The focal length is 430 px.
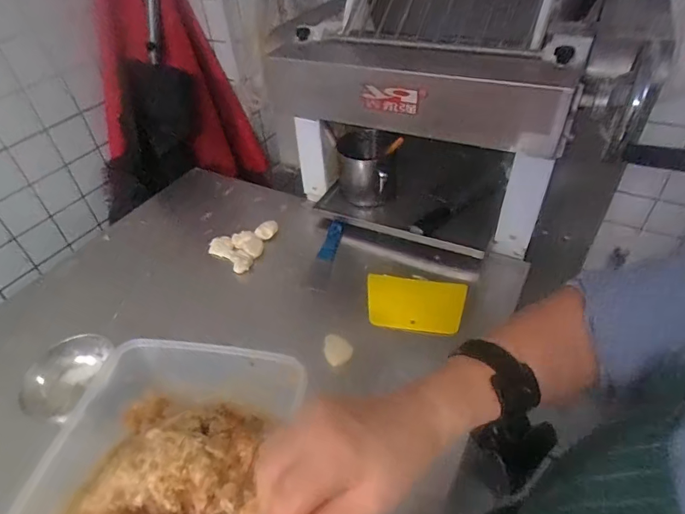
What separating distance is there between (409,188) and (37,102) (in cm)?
90.5

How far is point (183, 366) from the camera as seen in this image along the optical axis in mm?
515

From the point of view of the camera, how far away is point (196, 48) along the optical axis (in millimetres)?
1110

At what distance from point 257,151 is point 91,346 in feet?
2.716

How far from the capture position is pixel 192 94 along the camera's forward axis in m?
1.095

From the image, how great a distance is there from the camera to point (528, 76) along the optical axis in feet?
1.979

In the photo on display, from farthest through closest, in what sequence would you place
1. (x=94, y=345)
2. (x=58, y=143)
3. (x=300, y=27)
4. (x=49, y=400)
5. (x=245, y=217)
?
(x=58, y=143) > (x=245, y=217) > (x=300, y=27) > (x=94, y=345) > (x=49, y=400)

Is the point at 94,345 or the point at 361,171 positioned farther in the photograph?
the point at 361,171

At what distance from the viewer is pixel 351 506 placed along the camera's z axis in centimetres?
25.3

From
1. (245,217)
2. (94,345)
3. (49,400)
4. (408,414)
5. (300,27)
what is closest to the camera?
(408,414)

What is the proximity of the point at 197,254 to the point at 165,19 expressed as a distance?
0.610 metres

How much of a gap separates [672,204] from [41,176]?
65.49 inches

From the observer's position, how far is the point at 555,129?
23.33 inches

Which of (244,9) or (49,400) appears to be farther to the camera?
(244,9)

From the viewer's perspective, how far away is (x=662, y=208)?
3.981ft

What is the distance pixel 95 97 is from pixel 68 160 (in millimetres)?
180

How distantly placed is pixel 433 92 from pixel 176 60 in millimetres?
754

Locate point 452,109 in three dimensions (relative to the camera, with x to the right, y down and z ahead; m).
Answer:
(0.157, -0.211, 0.623)

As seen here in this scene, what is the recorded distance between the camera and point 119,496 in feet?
1.413

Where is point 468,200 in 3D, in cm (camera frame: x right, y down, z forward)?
(23.9, -10.6, 82.7)

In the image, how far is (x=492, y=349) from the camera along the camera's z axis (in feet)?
1.087

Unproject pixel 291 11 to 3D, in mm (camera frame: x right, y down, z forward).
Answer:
(-138, -660, 1156)

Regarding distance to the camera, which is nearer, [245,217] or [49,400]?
[49,400]
